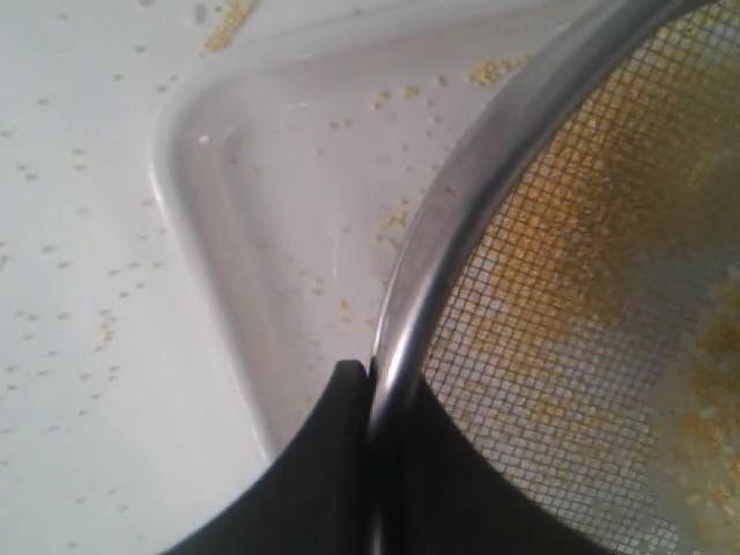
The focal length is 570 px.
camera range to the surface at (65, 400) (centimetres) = 17.1
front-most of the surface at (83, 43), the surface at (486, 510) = surface at (486, 510)
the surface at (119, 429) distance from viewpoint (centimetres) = 17.7
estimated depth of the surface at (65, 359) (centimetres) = 16.8
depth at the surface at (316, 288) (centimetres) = 17.4
